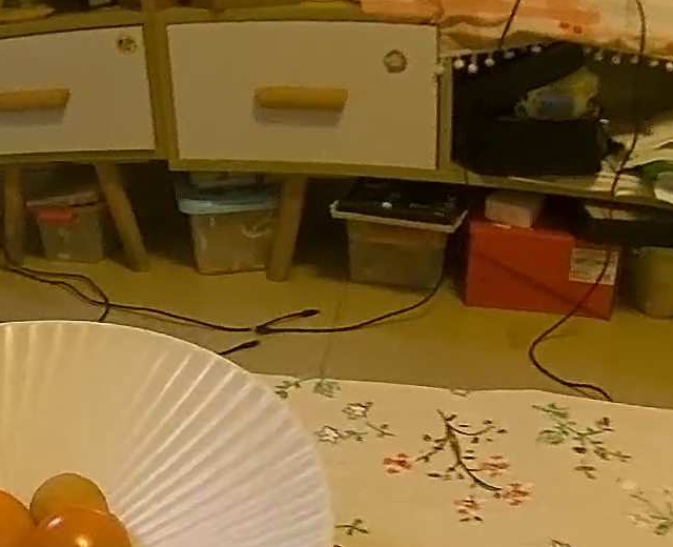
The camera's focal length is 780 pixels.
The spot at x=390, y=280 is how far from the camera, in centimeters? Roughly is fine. 113 centimeters
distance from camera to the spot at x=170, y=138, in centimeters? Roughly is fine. 106 centimeters
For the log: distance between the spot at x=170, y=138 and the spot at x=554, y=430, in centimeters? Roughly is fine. 87 centimeters
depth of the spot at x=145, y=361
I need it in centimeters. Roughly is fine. 26 centimeters
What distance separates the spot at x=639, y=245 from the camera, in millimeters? 1034 millimeters
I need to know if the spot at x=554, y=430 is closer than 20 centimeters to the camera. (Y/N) N
